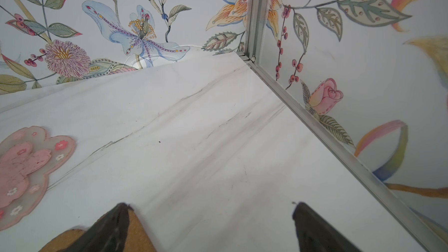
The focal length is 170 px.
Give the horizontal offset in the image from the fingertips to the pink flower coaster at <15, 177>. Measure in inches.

Around 9.6in left.

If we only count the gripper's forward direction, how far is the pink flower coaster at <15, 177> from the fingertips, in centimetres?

9.8cm from the fingertips.

